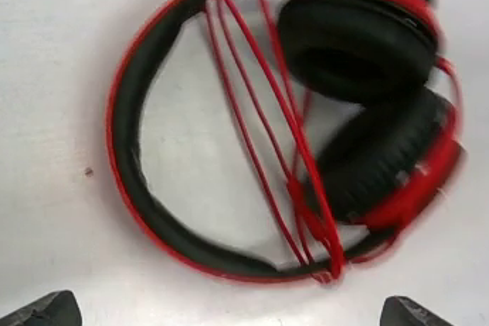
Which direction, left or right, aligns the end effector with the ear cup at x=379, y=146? Right.
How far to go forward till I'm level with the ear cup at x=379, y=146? Roughly 12.7 cm.
